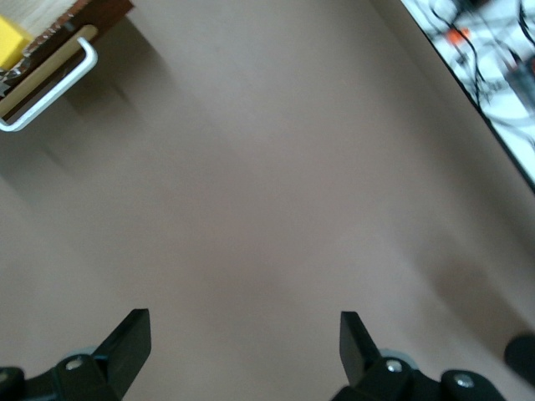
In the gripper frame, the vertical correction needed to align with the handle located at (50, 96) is 0.167 metres up.
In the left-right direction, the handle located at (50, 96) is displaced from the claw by 0.275 metres to the left.
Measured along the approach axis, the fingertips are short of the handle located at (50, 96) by 0.282 metres.
